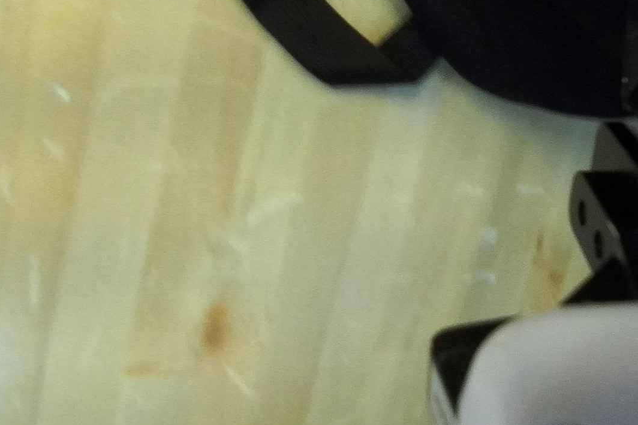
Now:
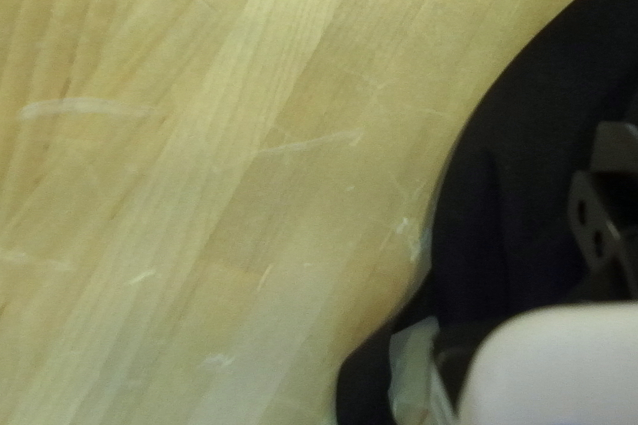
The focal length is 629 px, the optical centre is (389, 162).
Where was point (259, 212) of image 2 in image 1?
out of view
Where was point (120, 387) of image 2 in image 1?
out of view
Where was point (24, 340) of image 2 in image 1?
out of view
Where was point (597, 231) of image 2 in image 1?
on the gripper
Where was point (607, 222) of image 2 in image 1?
on the gripper
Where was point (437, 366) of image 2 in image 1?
on the gripper
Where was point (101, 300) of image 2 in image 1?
out of view
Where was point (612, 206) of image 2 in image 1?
on the gripper
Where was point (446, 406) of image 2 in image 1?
on the gripper
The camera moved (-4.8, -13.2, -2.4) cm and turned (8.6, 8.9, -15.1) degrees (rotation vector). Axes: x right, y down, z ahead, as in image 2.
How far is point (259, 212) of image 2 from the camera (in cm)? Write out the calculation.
In image 1: out of view, so can't triangulate
Depth by eye: about 21.9 cm
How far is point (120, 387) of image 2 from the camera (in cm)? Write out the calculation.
In image 1: out of view, so can't triangulate
Depth by eye: about 20.9 cm
